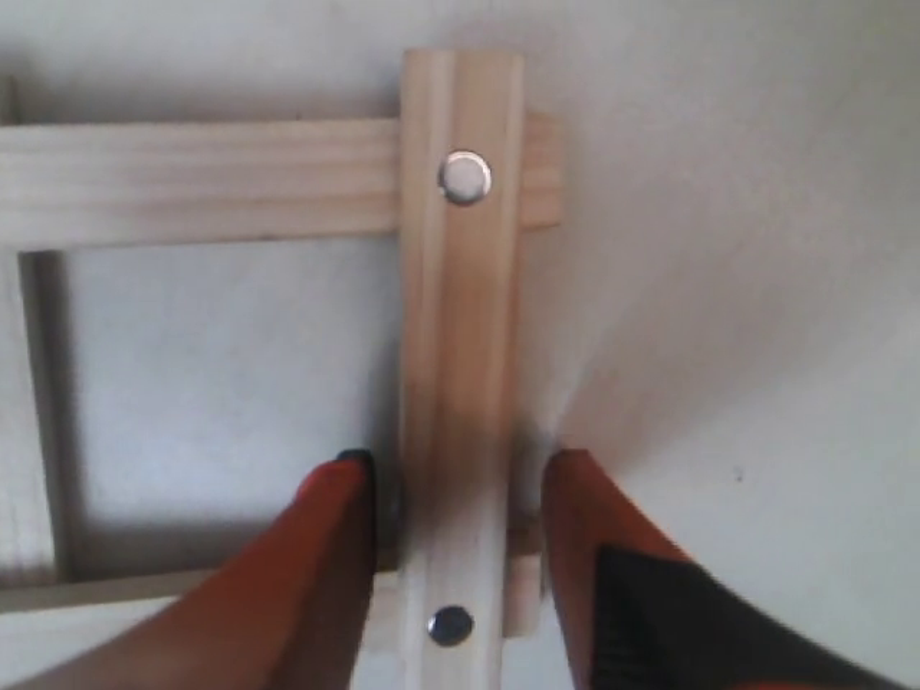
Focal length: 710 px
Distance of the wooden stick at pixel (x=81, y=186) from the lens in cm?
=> 10
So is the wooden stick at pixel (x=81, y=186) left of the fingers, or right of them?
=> left
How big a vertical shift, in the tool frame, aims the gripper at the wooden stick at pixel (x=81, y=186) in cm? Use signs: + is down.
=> -5
